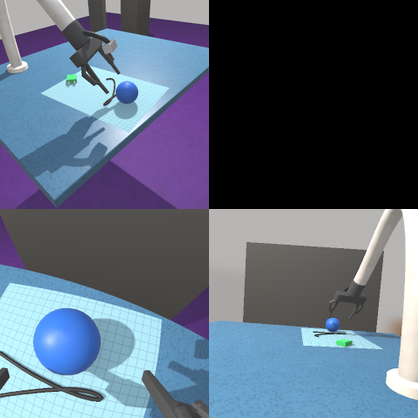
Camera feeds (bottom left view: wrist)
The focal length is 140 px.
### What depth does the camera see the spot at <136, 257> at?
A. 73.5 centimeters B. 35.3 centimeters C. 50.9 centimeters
C

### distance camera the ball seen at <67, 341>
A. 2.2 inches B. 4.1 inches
B

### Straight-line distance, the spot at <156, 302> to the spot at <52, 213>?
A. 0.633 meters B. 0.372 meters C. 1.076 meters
A

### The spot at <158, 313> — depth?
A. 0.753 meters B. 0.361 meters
A

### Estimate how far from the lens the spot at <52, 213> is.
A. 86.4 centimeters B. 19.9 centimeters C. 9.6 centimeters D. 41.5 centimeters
D

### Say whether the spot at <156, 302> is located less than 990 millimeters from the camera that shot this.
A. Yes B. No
A

